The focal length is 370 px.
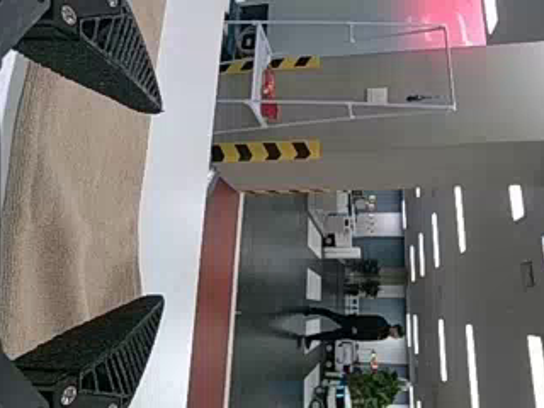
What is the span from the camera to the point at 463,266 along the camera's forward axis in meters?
6.00

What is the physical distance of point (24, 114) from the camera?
0.33m

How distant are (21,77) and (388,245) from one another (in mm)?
14214

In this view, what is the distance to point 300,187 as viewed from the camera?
291.5 centimetres

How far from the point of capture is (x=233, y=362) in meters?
3.13

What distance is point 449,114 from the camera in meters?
2.10

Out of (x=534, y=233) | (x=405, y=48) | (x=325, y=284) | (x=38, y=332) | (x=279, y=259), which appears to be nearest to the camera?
(x=38, y=332)

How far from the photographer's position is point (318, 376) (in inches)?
306.70

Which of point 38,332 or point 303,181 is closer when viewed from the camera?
point 38,332

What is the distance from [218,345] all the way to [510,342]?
132.98 inches

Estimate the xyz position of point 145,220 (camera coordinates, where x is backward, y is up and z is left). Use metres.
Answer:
(-0.503, -0.021, 0.165)

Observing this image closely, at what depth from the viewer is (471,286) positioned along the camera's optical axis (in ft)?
18.00

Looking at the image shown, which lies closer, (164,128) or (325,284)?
(164,128)

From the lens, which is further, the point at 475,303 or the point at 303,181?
the point at 475,303

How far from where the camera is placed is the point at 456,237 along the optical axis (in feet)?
21.57

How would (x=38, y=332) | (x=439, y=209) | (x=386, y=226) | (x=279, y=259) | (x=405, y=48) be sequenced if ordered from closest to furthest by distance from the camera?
(x=38, y=332) → (x=405, y=48) → (x=279, y=259) → (x=439, y=209) → (x=386, y=226)

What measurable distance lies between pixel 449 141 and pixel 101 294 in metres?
2.10

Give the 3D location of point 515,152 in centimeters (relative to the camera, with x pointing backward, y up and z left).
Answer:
(-207.9, 31.3, -146.9)

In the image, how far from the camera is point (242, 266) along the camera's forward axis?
11.009 ft

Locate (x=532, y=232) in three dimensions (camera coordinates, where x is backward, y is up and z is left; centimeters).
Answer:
(-336.2, -27.6, -255.3)

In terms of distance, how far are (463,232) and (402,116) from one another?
459.9cm

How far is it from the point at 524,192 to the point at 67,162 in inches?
166.26

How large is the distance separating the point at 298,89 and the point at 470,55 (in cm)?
109.7
